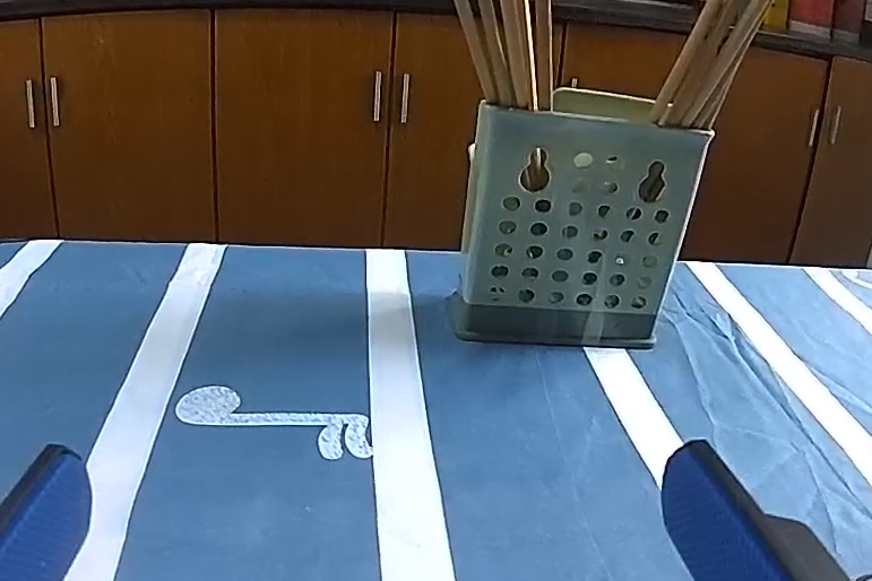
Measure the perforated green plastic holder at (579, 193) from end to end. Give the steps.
True size ~ 15.6 cm
Edges: (565, 344), (599, 93)
Apparent size = sqrt((599 - 565)**2 + (344 - 93)**2) = 253 px
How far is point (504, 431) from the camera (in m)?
0.344
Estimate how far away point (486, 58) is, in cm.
33.5
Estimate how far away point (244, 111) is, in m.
1.467
